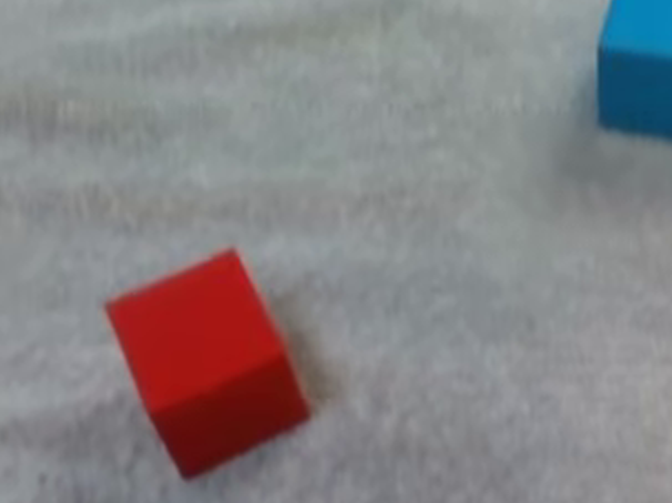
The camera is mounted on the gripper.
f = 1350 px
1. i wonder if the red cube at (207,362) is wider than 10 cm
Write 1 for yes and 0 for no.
0
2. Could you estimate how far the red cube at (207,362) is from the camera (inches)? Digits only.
13.8
